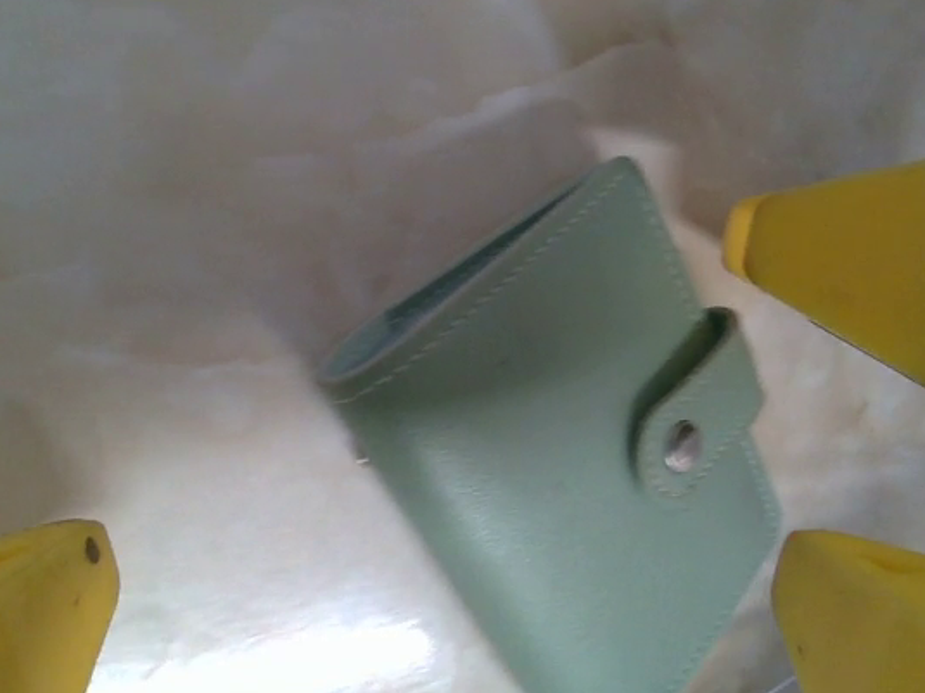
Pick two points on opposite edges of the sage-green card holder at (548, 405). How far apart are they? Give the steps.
Real size: about 7.4 cm
Edges: (442, 565), (750, 360)
Size in pixels = sqrt((750 - 442)^2 + (565 - 360)^2) = 370 px
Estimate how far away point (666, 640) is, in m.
0.141
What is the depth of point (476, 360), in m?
0.111
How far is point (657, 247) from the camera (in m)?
0.128
